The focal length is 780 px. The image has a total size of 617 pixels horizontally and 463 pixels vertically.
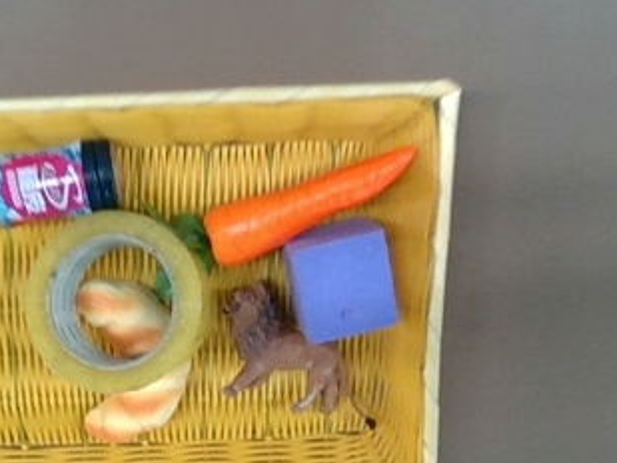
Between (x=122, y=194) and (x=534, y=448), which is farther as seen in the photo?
(x=534, y=448)

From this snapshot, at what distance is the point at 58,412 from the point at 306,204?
23.5 cm

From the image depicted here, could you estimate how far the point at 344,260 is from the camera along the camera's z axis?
0.484 metres

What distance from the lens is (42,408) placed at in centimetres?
53.7

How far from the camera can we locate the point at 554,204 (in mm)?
557

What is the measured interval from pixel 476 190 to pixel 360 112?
117 mm

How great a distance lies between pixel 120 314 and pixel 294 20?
0.223 metres

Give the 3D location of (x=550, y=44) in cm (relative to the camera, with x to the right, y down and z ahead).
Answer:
(15.9, -12.4, 53.2)

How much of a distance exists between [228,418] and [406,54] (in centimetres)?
28.2

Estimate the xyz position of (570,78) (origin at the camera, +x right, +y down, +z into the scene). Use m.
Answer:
(0.174, -0.102, 0.539)

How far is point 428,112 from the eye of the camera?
1.582ft

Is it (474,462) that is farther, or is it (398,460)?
(474,462)

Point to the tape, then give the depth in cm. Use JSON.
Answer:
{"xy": [46, 306], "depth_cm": 46.3}

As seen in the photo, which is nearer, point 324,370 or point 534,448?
point 324,370

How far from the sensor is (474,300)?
0.564 m

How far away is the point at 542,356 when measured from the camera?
22.86 inches

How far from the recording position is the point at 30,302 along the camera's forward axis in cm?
46.2

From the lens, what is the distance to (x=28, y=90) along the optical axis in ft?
1.607
